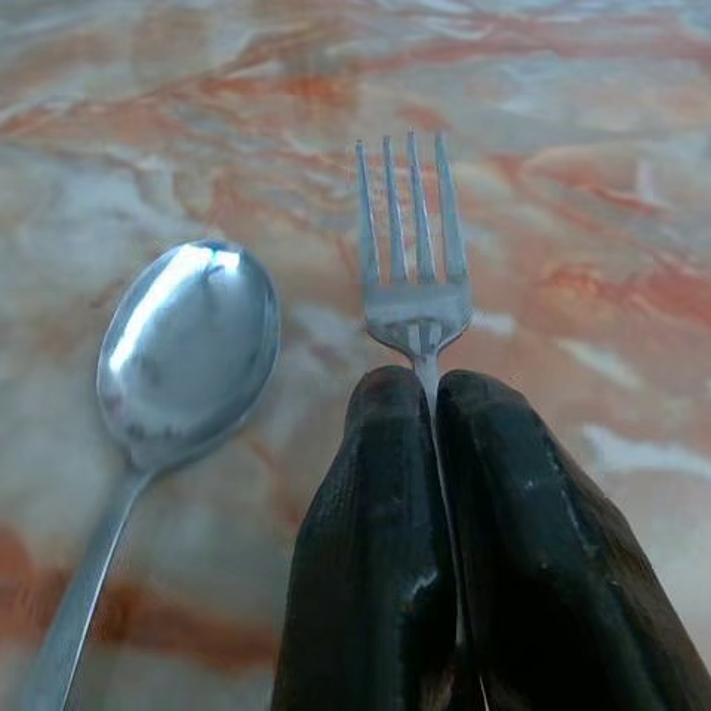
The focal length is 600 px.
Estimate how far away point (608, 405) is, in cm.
14.6
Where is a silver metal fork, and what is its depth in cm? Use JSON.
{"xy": [418, 314], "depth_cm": 13.3}
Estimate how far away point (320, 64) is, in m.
0.278
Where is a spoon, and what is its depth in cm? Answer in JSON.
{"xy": [187, 356], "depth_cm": 13.3}
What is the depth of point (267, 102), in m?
0.248
